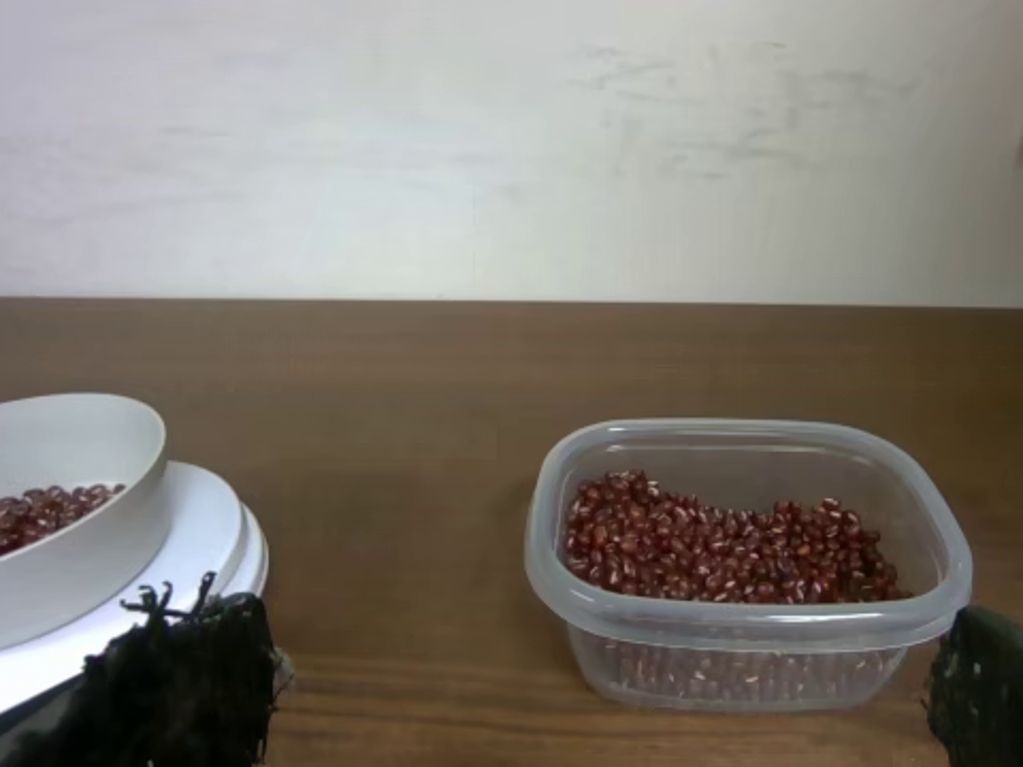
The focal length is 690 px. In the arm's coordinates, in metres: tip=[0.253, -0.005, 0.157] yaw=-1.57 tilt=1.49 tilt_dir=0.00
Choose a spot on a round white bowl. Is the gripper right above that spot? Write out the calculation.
Round white bowl: pixel (69, 439)
Going straight down, the gripper lands: below the image
Gap right in the image ≈ -0.251 m
Gap up in the image ≈ 0.193 m
Image right, in the arm's axes = (cos(yaw), sin(yaw)) = (cos(-1.57), sin(-1.57)) = (0.001, -1.000)
Image up, in the arm's axes = (-sin(yaw), cos(yaw)) = (1.000, 0.001)
Move = gap right * image right + gap up * image up = -0.251 * (0.001, -1.000) + 0.193 * (1.000, 0.001) = (0.193, 0.251) m
New position = tip + move = (0.253, -0.005) + (0.193, 0.251) = (0.446, 0.246) m
Length of the move = sqrt(0.193^2 + 0.251^2) = 0.317 m
Lined up (within 0.02 m)? 0.317 >= 0.02, so no
